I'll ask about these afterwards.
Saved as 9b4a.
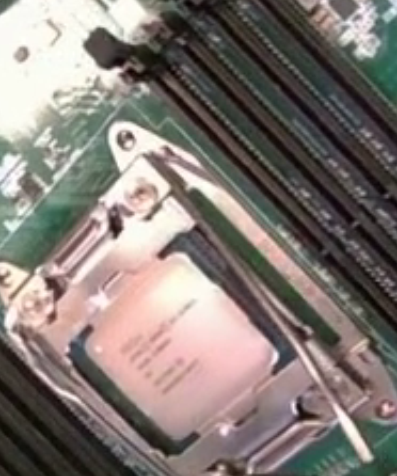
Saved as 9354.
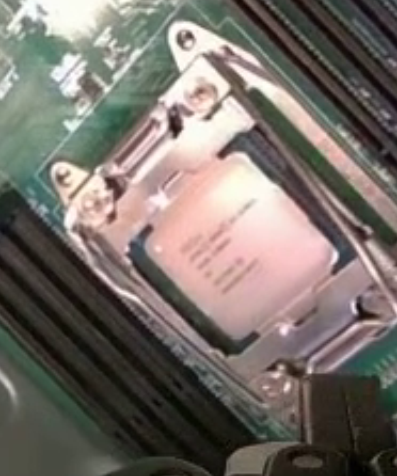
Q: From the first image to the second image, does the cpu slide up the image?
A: Yes
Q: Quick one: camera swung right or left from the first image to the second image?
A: Left
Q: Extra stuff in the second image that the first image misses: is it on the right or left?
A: Left
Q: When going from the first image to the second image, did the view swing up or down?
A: Down
